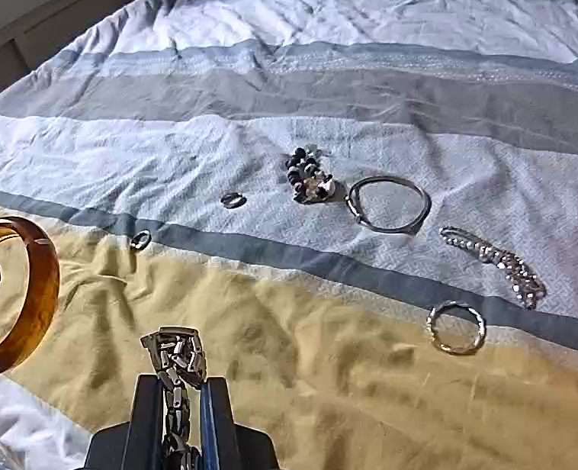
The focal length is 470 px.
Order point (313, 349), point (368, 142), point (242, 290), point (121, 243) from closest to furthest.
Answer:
point (313, 349) < point (242, 290) < point (121, 243) < point (368, 142)

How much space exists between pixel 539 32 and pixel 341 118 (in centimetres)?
43.3

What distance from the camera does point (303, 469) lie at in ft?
0.755

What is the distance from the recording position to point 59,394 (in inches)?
11.36

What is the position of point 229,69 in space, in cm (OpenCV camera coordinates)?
(-8.0, -24.8, 67.3)

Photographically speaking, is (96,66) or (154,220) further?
(96,66)

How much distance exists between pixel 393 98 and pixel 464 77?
0.383 feet

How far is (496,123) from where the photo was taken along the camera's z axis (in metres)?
0.445

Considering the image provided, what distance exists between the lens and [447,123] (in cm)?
45.4

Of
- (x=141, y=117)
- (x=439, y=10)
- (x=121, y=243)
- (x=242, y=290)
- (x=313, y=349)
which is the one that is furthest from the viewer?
(x=439, y=10)

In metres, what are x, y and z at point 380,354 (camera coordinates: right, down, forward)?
(0.059, 0.072, 0.281)

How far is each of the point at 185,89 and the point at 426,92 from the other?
340 mm

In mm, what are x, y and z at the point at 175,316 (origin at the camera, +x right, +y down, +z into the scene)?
(-82, 59, 331)

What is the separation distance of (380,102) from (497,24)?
1.184ft

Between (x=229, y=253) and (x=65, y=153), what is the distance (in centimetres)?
35.1

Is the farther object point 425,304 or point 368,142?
point 368,142

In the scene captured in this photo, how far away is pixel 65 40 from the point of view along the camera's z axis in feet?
5.357

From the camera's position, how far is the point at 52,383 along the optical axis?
11.70 inches

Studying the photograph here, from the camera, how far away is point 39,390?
296 mm

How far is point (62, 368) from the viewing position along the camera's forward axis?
0.305 metres

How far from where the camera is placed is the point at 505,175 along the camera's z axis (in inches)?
15.06

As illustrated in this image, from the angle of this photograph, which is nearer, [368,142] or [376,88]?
[368,142]

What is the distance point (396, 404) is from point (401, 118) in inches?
11.95
